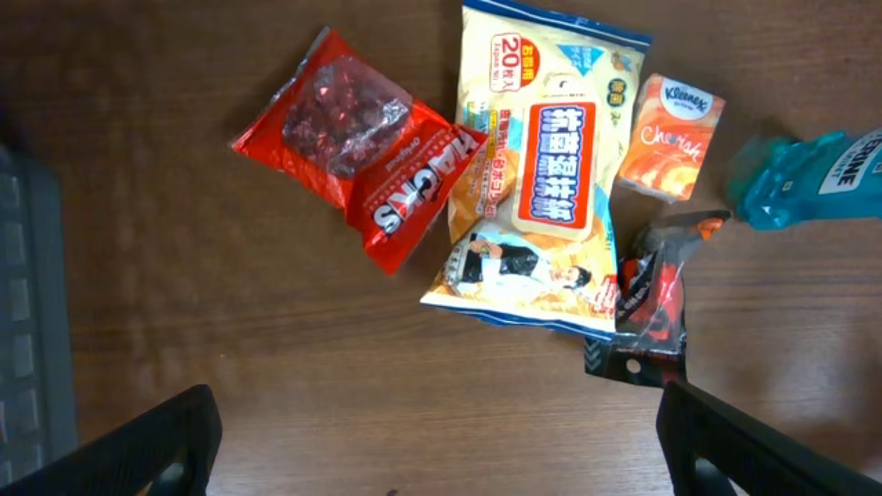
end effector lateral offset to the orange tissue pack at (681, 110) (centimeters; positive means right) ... +16
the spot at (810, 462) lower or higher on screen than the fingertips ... lower
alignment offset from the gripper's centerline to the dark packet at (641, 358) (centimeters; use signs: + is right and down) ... [+14, +14]
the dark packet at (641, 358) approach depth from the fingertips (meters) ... 0.18
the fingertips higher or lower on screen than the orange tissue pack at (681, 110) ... lower
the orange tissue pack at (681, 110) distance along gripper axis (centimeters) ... 24
